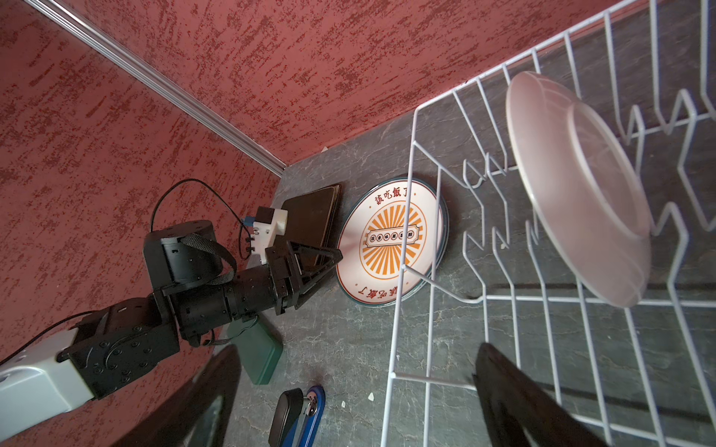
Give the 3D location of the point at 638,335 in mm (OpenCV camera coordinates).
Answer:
(226, 88, 199)

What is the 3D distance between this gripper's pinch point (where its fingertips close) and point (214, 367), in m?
0.046

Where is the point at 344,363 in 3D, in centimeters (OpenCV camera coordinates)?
(-1.4, 20.2, 37.0)

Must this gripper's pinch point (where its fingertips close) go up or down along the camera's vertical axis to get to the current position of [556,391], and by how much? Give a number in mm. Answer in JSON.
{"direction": "down", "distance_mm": 89}

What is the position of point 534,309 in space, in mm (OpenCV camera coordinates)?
(180, 86, 250)

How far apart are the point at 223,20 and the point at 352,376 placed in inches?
24.32

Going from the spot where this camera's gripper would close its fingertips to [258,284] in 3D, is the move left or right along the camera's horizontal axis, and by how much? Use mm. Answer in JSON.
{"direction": "left", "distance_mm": 120}

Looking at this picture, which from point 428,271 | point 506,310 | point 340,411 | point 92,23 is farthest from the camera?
point 92,23

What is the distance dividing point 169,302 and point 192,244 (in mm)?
69

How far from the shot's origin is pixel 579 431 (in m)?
0.056

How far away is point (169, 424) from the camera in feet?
0.209

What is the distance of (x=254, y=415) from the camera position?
1.469ft

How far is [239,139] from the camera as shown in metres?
0.779

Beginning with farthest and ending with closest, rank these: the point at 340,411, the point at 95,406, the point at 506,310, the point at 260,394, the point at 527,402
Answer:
the point at 95,406
the point at 260,394
the point at 340,411
the point at 506,310
the point at 527,402

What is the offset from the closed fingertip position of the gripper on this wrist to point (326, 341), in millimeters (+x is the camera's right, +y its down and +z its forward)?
(-43, 140, 318)

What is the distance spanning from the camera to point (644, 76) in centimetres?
27.1

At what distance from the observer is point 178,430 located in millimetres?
66

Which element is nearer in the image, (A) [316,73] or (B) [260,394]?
(B) [260,394]

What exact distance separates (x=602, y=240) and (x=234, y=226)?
2.629ft

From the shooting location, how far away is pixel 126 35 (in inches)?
22.15

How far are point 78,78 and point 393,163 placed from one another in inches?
28.13

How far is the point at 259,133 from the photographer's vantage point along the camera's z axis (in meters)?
0.762

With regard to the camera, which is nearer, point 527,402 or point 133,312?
point 527,402

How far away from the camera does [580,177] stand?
154 mm

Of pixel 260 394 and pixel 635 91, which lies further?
pixel 260 394

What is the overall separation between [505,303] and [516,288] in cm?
1.9

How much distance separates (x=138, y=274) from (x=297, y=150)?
0.504 metres
